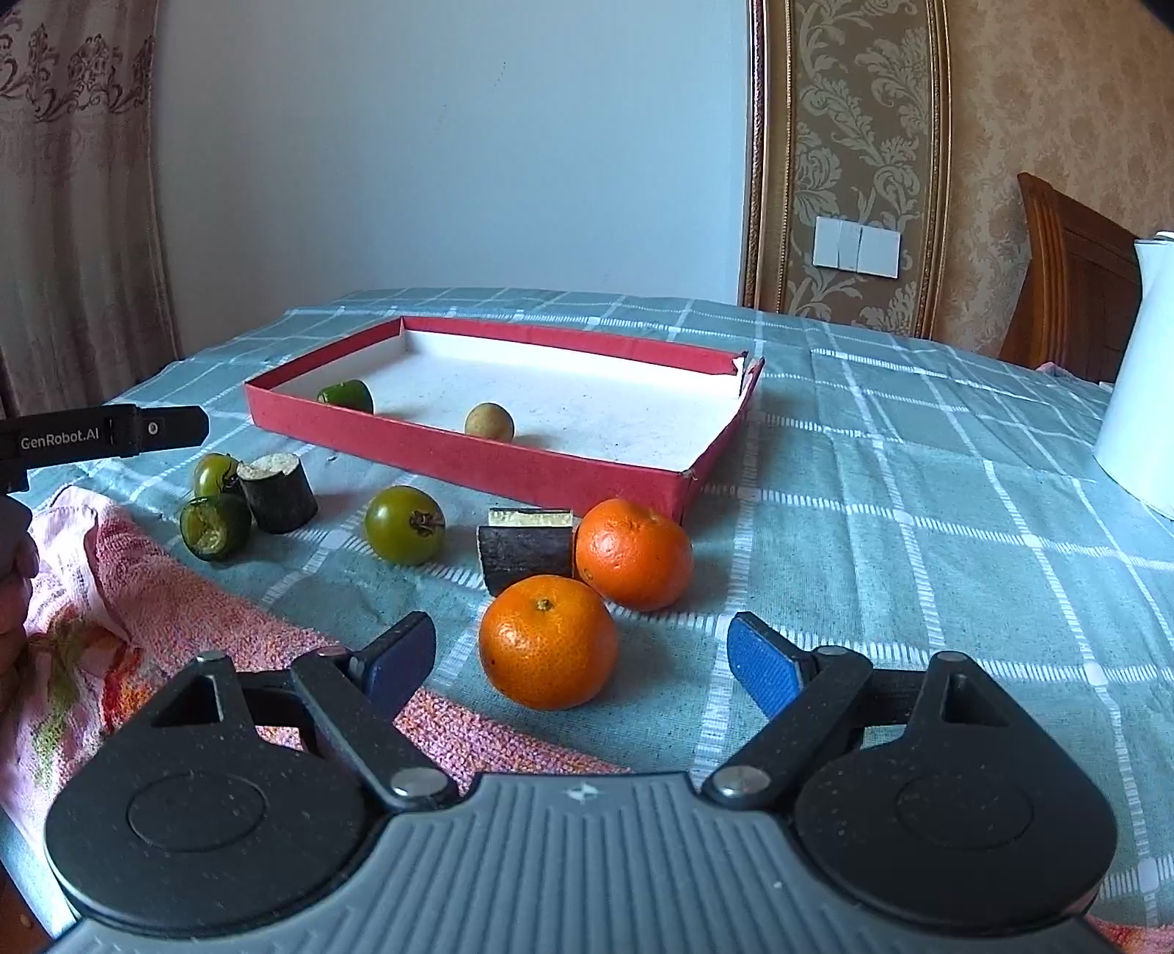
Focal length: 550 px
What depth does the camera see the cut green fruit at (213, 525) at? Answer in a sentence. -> In camera coordinates, the cut green fruit at (213, 525) has a depth of 213 millimetres.
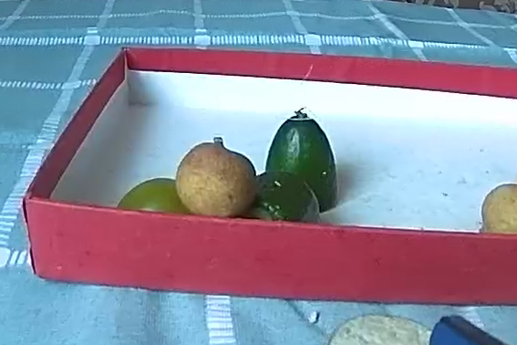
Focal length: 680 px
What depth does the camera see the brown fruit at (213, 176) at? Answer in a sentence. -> In camera coordinates, the brown fruit at (213, 176) has a depth of 219 millimetres.
